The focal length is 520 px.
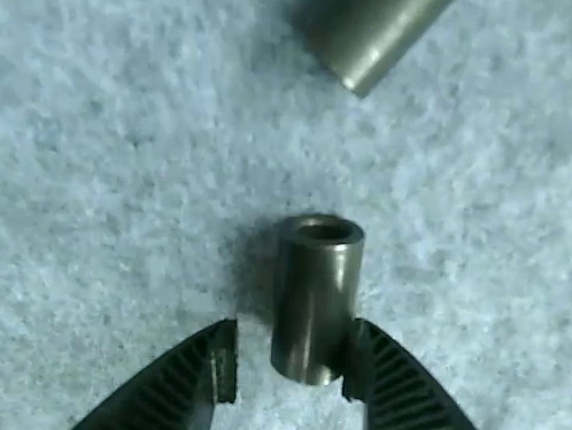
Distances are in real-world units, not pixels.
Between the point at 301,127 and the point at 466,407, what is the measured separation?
0.085 m

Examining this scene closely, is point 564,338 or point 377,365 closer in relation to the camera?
point 377,365

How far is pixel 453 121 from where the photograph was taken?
0.107m

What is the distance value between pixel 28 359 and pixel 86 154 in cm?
5.9

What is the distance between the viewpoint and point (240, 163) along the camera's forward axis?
111mm

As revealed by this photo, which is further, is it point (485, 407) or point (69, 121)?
point (485, 407)

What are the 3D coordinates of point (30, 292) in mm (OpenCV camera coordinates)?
(-61, 19, 123)

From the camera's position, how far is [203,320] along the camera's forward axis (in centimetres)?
12.5

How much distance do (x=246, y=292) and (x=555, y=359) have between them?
78 millimetres

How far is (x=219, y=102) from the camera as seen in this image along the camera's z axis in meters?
0.106

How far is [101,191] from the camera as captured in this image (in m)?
0.113

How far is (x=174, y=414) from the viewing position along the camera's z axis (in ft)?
0.288

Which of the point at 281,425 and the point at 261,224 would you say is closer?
the point at 261,224

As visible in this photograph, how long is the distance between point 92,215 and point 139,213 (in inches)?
0.42

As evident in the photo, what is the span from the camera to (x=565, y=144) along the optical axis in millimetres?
108

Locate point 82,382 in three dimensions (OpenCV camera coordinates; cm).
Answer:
(-5.3, 4.4, 13.3)

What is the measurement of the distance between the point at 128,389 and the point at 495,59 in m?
0.093

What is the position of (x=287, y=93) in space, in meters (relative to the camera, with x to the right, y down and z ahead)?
(0.000, -0.024, 0.105)

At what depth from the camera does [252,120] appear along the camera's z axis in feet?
0.352

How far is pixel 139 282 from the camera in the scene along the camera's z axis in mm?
122
